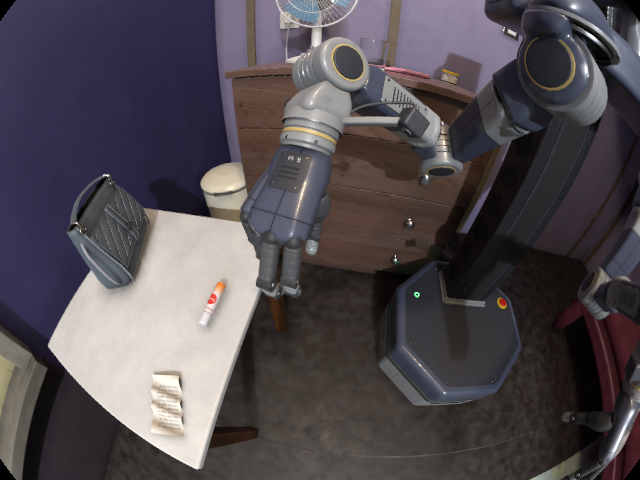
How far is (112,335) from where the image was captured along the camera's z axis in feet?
0.98

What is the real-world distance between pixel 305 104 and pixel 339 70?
0.168 ft

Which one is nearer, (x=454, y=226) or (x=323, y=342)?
(x=454, y=226)

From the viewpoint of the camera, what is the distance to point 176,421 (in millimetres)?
224

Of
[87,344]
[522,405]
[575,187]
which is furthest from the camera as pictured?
[575,187]

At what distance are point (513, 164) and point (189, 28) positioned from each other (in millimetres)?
1191

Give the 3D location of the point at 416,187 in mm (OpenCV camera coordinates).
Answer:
(300, -163, 672)

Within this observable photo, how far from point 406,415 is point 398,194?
2.511 ft

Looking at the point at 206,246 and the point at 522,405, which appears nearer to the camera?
the point at 206,246

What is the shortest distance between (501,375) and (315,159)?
0.79 meters

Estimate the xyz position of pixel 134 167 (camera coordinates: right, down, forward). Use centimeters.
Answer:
(-62.0, -24.2, 58.1)

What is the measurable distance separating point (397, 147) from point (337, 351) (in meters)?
0.72

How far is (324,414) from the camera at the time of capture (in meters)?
0.63

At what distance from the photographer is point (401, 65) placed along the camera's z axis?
0.74 meters

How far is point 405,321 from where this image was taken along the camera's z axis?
0.63 metres

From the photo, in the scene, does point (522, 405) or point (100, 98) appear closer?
point (100, 98)

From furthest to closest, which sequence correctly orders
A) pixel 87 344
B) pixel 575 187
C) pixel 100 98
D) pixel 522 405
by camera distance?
pixel 575 187, pixel 522 405, pixel 100 98, pixel 87 344

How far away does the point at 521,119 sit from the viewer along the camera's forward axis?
175 millimetres

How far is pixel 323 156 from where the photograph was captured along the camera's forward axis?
21.6cm

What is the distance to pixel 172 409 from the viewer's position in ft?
0.78

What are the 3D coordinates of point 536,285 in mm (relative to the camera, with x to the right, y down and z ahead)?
(1347, 283, 990)

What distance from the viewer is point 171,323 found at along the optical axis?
341 millimetres

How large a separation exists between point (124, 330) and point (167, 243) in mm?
231
